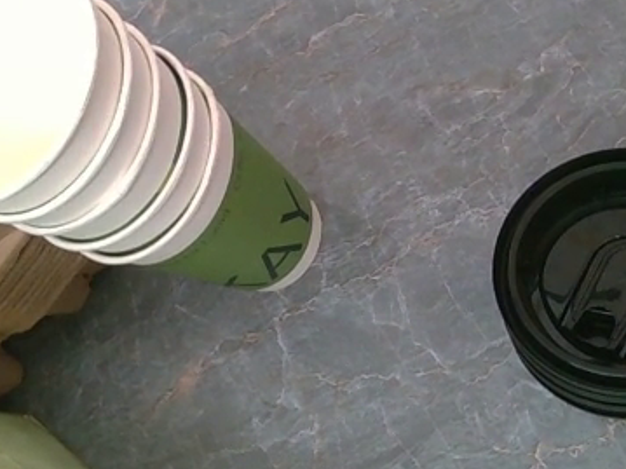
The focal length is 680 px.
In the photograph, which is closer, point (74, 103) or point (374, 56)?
point (74, 103)

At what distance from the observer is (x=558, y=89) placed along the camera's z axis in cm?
32.3

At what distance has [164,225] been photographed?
0.866 ft

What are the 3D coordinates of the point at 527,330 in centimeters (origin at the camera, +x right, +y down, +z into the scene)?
(7.6, 3.4, 23.5)

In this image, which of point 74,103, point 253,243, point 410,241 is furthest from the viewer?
point 410,241

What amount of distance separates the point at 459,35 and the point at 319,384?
0.644 ft

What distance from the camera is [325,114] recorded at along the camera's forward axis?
0.389 m

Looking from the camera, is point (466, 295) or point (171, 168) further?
point (466, 295)

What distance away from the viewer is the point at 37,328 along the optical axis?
0.451 metres

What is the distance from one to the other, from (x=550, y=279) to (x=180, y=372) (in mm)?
217

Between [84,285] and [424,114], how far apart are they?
0.754ft

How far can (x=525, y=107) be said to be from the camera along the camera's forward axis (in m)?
0.328

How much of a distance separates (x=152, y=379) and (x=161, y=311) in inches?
1.55

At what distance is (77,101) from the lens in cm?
21.4

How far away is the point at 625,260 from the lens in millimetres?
243

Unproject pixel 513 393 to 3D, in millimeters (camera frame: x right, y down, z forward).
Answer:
(88, 69, 290)

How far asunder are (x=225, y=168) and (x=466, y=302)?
126 mm

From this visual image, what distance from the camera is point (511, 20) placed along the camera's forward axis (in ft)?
1.141

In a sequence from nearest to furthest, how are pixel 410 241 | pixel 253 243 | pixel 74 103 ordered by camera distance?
pixel 74 103, pixel 253 243, pixel 410 241

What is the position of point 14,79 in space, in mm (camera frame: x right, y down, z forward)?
(-98, -51, 235)

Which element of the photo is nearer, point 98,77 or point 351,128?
point 98,77

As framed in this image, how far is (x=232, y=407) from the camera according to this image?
0.359 m

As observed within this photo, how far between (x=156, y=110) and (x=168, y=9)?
27.3cm
